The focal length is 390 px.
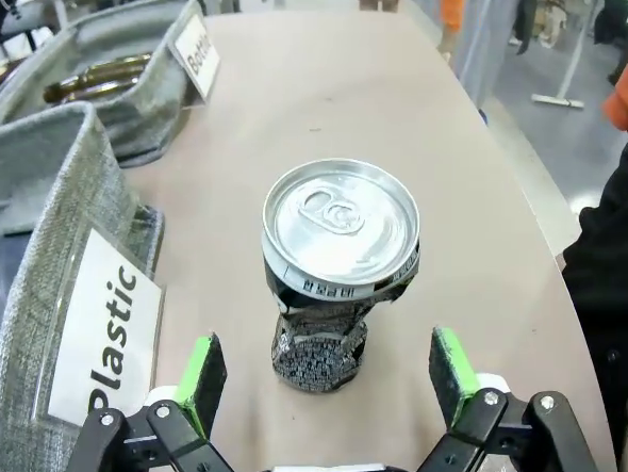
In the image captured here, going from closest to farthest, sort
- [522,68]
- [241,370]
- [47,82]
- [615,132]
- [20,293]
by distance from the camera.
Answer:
1. [20,293]
2. [241,370]
3. [47,82]
4. [615,132]
5. [522,68]

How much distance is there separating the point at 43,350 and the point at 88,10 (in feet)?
7.265

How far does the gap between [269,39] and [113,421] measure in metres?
0.551

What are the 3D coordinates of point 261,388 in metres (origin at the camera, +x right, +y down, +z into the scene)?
(-0.031, 0.090, 0.216)

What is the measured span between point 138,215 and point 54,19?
94.29 inches

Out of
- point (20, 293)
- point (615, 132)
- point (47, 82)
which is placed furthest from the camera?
point (615, 132)

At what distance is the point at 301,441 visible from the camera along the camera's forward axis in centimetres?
19.6

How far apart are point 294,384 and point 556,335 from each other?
0.609 feet

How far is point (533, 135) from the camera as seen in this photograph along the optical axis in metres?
2.003

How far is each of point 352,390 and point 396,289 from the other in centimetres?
11.3

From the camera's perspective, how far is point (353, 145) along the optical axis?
357 millimetres

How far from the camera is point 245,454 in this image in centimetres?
19.1

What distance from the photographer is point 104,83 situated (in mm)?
355

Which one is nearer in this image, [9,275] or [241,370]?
[241,370]

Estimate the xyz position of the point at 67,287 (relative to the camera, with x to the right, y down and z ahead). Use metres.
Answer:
(-0.123, 0.025, 0.165)

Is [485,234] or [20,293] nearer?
[20,293]

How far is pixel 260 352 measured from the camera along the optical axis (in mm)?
231

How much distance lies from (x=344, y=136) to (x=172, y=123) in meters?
0.171

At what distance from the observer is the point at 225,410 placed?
8.14 inches

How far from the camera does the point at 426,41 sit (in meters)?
0.529

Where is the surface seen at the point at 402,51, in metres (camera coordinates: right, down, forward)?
(0.126, -0.262, 0.498)

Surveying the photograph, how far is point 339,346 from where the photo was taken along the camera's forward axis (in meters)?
0.181

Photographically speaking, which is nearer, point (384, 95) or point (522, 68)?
point (384, 95)
